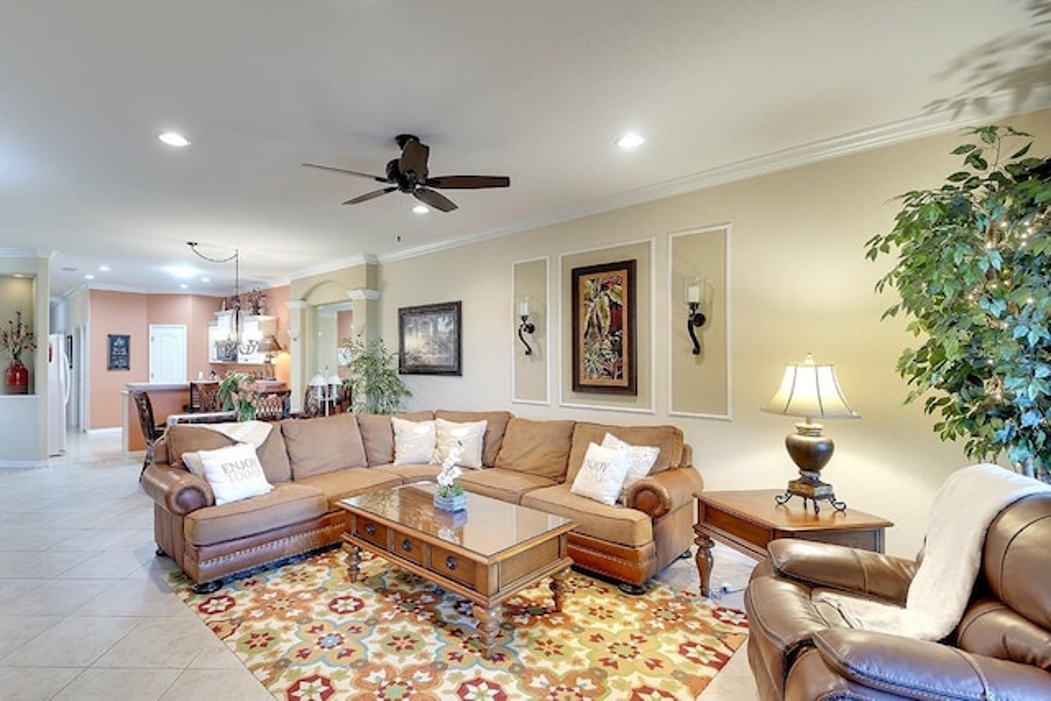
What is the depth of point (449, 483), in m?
3.01
